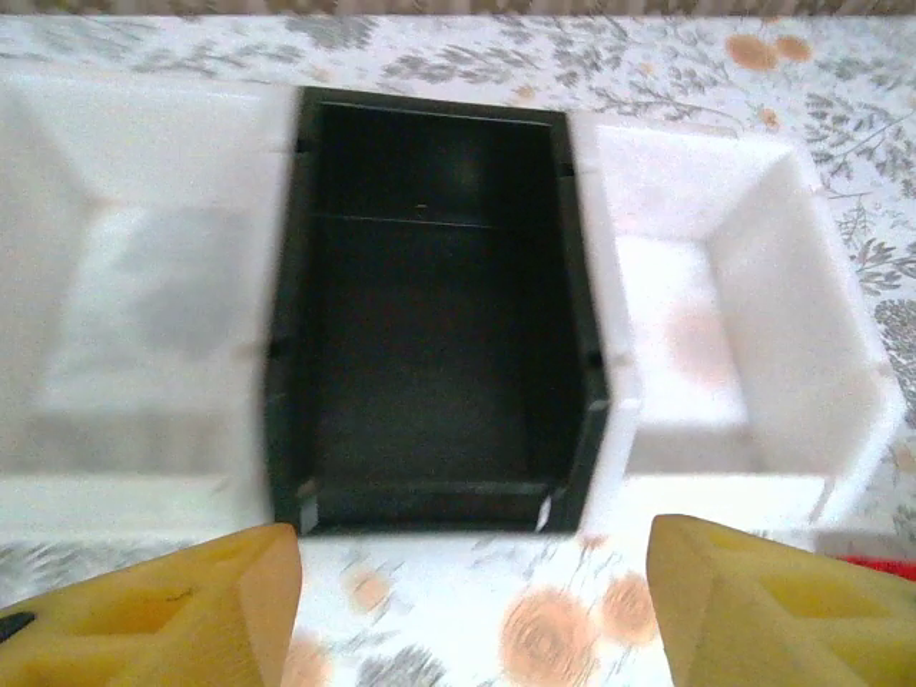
Is your hand currently to the left of the black bin at pixel <430, 301>?

No.

Tell me which way the white bin at pixel <129, 286> should move sideways to be centred in the frame.

right

In the direction the gripper is pointing, would moving 40 cm take the fingertips beyond the white bin at pixel <129, 286>?

Yes.

